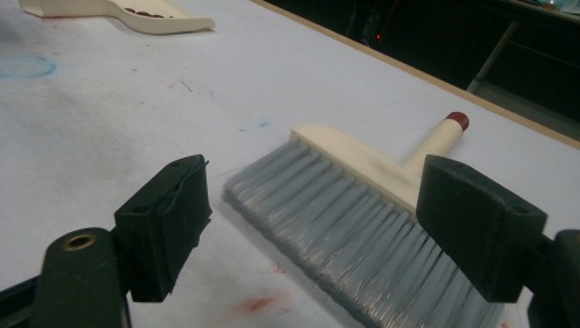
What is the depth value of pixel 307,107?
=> 289 millimeters.
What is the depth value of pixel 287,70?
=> 347 millimeters.
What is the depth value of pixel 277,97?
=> 292 millimeters.
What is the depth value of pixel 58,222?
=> 149 millimeters.
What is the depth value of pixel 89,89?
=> 241 millimeters.
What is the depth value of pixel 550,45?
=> 1250 millimeters.
